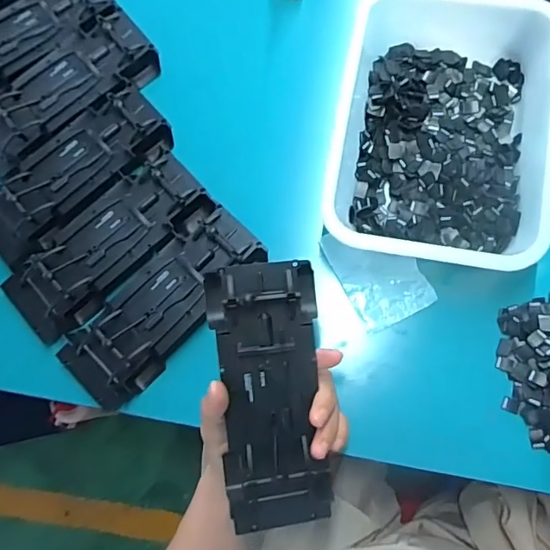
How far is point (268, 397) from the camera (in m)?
0.34
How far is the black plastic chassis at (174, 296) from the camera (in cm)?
42.5
